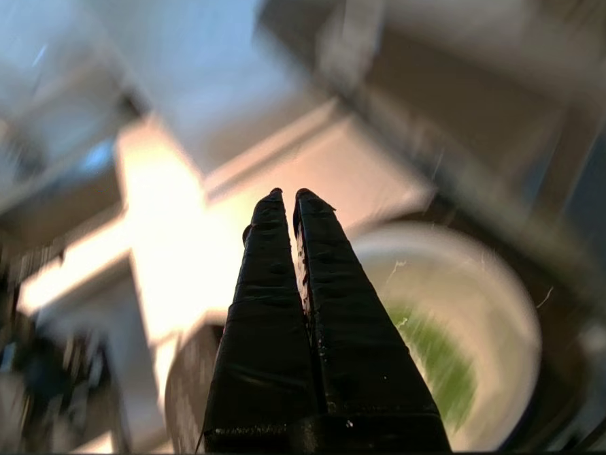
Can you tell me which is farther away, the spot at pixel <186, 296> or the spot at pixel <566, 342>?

the spot at pixel <186, 296>

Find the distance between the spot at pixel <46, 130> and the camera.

about 1.154 meters

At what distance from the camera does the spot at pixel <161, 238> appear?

about 0.854 meters

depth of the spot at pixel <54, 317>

about 0.883 meters

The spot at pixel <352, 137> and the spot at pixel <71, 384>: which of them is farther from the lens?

the spot at pixel <352, 137>

